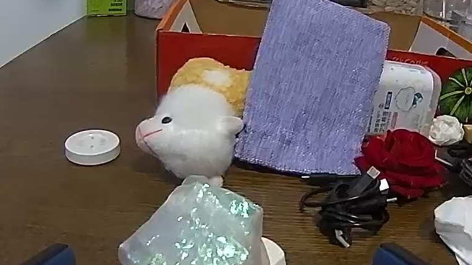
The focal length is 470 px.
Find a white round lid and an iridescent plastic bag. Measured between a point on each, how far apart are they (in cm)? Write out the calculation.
White round lid: pixel (93, 146), depth ≈ 32.9 cm
Iridescent plastic bag: pixel (195, 252), depth ≈ 17.6 cm
Offset across the image ≈ 9.1 cm
Depth offset = 32.9 - 17.6 = 15.3 cm
Straight-line distance = √(offset across the image² + depth offset²) = √(9.1² + 15.3²) = 17.8 cm
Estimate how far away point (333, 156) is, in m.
0.33
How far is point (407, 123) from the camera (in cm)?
36.8
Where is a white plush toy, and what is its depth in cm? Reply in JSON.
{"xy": [191, 133], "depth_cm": 29.1}
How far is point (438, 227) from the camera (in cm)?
25.6
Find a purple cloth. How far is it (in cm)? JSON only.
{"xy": [313, 90], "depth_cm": 34.1}
